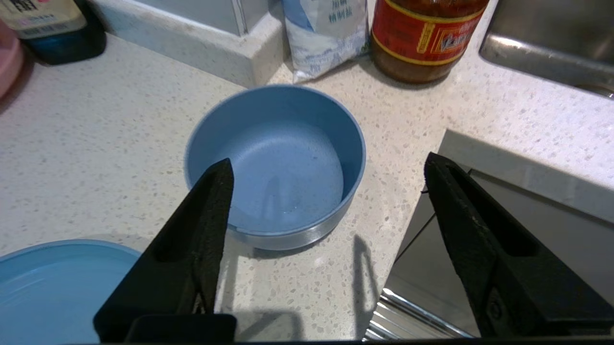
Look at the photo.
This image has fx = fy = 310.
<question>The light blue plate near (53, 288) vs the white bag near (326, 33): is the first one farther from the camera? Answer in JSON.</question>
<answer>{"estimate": false}</answer>
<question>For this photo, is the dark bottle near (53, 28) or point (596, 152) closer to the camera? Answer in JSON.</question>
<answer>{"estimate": "point (596, 152)"}</answer>
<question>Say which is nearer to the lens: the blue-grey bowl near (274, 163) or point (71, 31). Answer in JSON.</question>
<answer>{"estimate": "blue-grey bowl near (274, 163)"}</answer>
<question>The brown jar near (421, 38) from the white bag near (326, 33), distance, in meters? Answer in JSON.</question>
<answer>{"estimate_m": 0.081}</answer>
